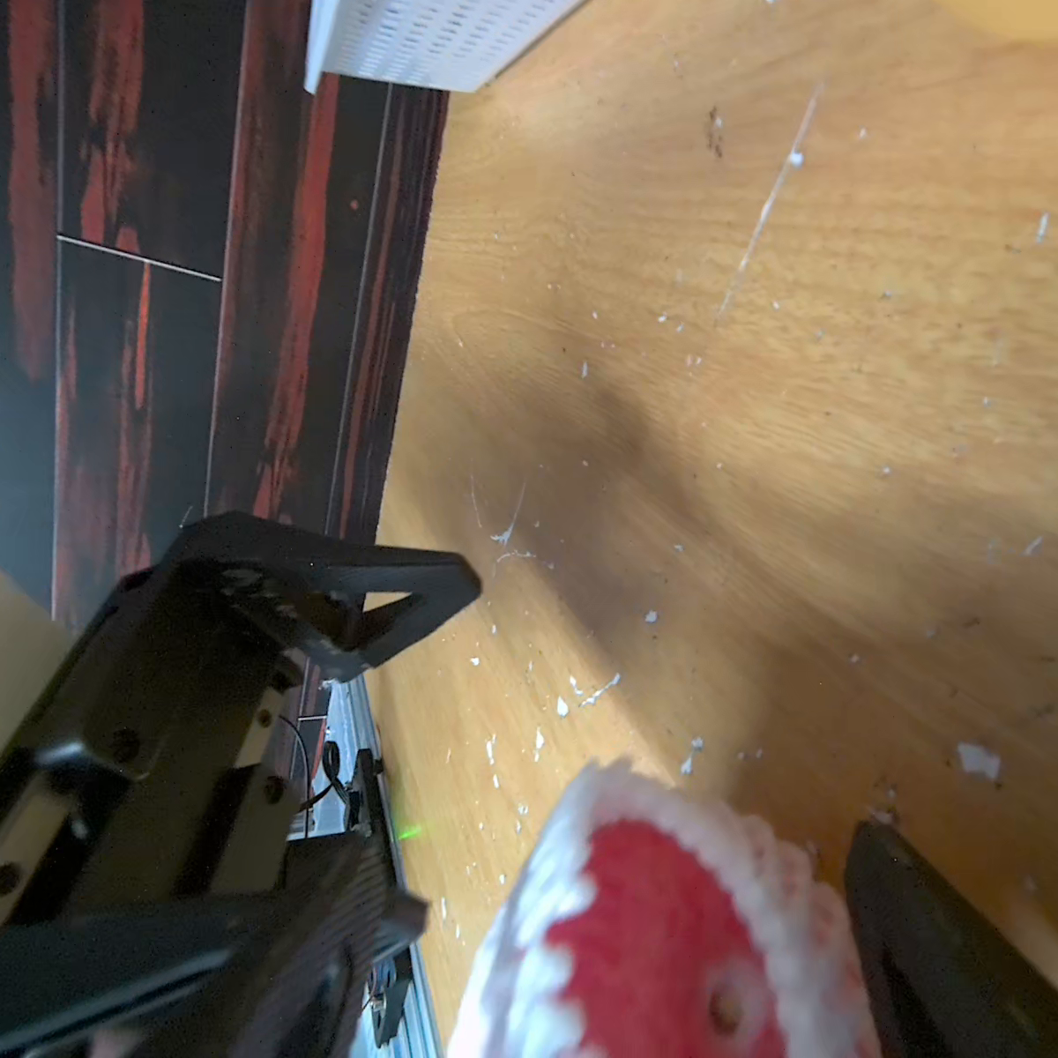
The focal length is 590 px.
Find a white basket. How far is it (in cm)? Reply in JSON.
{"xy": [448, 46], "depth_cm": 32.5}
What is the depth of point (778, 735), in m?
0.146
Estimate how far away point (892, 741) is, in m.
0.121
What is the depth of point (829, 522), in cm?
13.9
